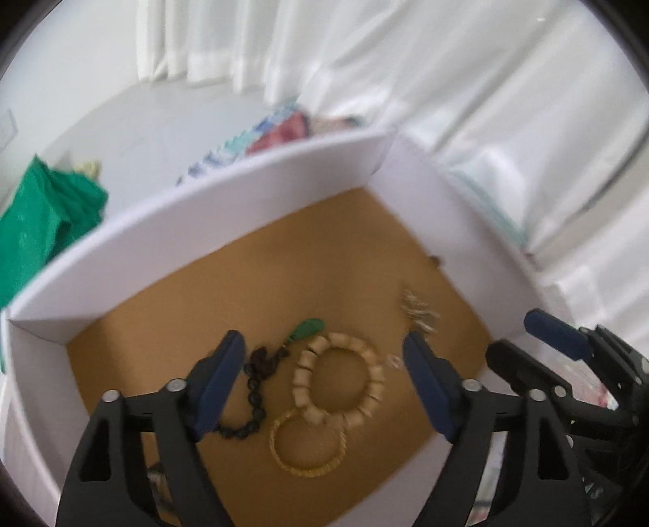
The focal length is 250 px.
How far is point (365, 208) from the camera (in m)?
0.310
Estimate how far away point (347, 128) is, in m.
0.377
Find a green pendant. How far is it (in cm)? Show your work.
Location: (309, 326)
Edges: (289, 336), (322, 321)
Apparent size = √((322 − 289)² + (336 − 321)²) = 36 px
Physical size ≈ 3.3 cm
Distance = focal length × physical size / apparent size = 250 × 3.3 / 36 = 22.9 cm
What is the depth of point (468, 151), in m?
0.344
